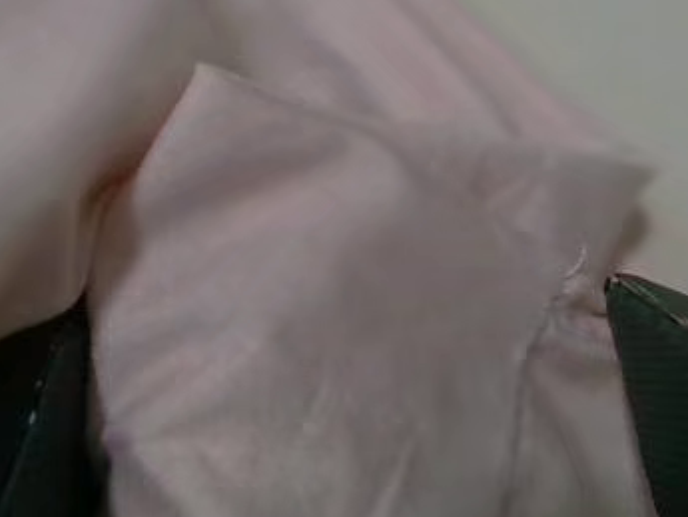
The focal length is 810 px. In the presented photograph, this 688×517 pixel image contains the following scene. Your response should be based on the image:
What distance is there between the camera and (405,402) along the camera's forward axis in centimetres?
9.1

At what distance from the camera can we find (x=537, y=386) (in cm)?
10.3

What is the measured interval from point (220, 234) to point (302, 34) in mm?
88

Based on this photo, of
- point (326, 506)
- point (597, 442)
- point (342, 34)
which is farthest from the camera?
point (342, 34)

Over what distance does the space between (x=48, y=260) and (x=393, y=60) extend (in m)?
0.103

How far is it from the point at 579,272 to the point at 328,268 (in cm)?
4.5

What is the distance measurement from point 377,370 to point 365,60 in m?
0.096

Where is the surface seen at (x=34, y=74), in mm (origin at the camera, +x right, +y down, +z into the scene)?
(-38, -23, 98)

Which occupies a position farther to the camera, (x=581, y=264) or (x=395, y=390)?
(x=581, y=264)

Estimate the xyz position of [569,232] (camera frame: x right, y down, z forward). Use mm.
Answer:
(34, -4, 127)

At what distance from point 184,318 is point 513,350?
41mm

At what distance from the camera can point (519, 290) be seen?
0.110m

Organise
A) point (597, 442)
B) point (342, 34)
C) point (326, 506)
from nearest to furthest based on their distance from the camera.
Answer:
1. point (326, 506)
2. point (597, 442)
3. point (342, 34)

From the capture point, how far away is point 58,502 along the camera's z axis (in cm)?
7.9

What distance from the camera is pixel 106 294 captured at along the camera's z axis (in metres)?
0.091

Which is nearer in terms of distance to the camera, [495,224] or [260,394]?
[260,394]

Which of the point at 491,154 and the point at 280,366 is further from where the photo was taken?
the point at 491,154

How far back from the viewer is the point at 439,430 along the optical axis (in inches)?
3.60

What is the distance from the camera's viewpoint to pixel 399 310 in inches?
3.82

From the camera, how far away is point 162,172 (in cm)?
9.6

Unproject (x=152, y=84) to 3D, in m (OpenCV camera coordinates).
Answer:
(-0.025, -0.023, 0.105)

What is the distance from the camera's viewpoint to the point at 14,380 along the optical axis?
77mm

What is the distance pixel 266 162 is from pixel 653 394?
5.3cm
